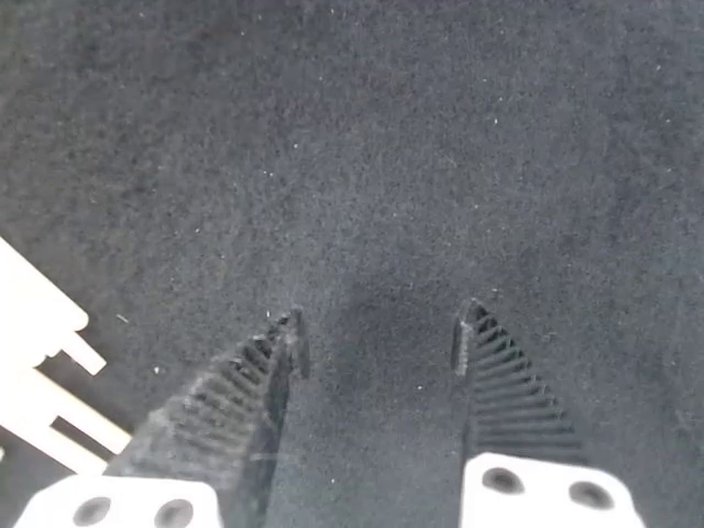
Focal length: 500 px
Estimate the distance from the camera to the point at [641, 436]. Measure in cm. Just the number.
15.8
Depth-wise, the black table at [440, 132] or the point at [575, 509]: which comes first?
point at [575, 509]
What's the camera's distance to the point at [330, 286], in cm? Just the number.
14.7
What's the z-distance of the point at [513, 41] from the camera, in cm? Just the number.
14.3
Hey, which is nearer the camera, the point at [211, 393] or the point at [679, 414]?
point at [211, 393]
